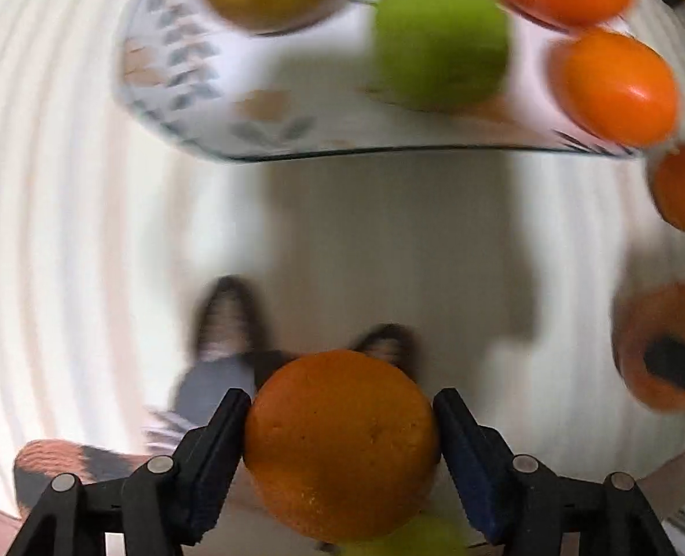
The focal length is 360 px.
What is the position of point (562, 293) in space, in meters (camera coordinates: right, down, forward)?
(0.104, 0.006, 0.144)

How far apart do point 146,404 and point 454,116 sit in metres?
0.18

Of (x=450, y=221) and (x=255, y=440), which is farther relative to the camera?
(x=450, y=221)

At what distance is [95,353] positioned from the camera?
0.13 meters

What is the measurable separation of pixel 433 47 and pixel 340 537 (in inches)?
5.85

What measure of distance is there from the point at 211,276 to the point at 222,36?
0.369 feet

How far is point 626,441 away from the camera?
146 mm

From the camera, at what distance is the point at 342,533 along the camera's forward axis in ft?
0.26

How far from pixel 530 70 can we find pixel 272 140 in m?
0.13

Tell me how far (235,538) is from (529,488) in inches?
5.79

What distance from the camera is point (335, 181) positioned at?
140 mm

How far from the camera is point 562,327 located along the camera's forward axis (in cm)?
14.4

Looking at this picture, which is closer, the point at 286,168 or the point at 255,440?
the point at 255,440

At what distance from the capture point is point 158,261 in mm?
136

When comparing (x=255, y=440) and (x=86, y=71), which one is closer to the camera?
(x=255, y=440)

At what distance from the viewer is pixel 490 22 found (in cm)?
8.7

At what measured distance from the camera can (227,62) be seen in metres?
0.13

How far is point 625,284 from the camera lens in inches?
5.77

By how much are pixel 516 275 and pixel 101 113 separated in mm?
215

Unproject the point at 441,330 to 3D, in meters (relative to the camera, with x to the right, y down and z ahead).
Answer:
(0.041, 0.021, 0.141)

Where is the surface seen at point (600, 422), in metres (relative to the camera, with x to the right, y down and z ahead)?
(0.142, 0.077, 0.145)
